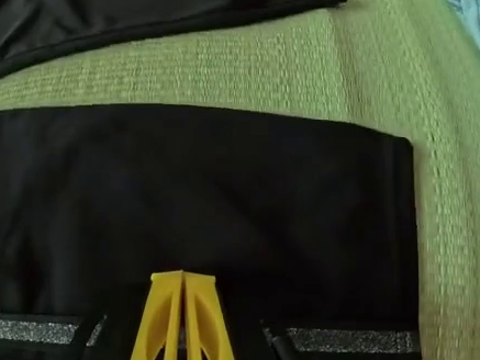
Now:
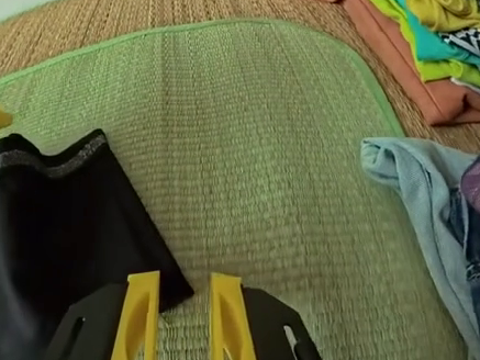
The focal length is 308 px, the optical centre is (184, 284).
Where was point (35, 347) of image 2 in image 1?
[221, 12]
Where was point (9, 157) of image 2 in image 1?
out of view
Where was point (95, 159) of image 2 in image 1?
out of view
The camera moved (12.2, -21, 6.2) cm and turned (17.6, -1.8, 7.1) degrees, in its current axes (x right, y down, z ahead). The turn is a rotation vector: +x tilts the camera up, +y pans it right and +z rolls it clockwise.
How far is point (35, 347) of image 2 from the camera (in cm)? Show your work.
Same point in image 1: (221, 12)
Lens distortion: too large to triangulate
Depth by eye ≈ 20.4 cm
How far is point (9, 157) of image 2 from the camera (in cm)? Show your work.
Same point in image 1: out of view, so can't triangulate
Depth by eye ≈ 21.3 cm
